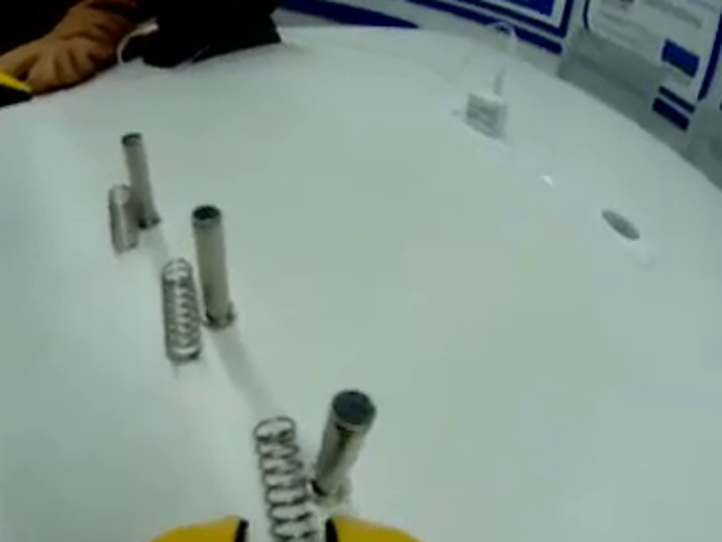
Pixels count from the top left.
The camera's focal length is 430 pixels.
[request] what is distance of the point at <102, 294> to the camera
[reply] 18.2 centimeters
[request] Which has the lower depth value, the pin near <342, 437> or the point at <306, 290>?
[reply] The pin near <342, 437>
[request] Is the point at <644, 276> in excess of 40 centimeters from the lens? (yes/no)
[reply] No
